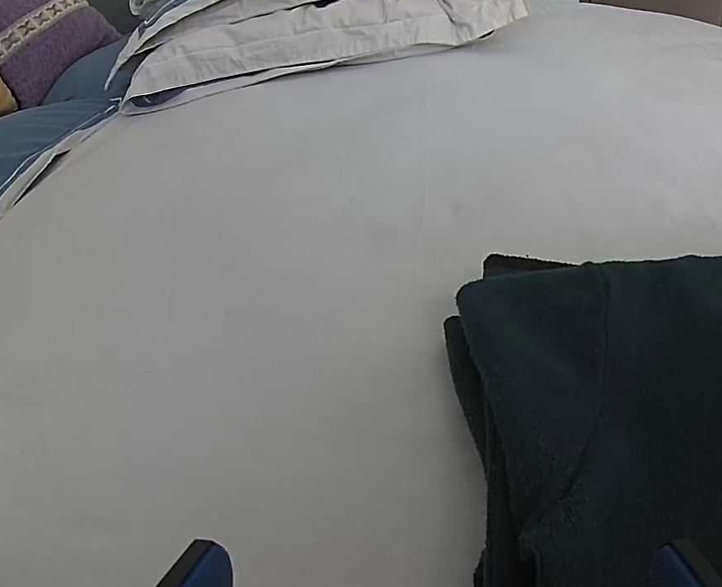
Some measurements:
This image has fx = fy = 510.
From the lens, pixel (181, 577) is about 8 centimeters away.
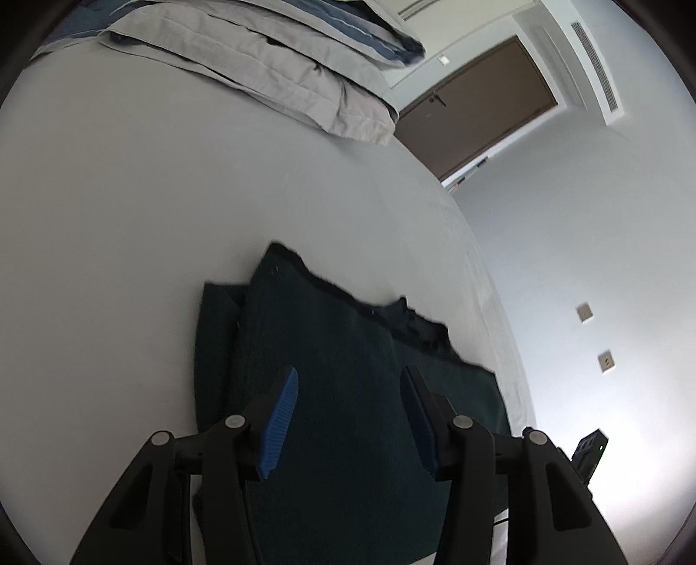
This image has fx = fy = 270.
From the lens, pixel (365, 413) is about 20 centimeters away.
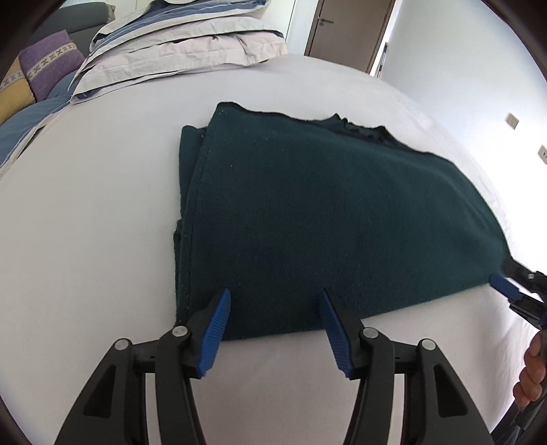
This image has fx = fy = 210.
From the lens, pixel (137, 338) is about 10 centimeters away.
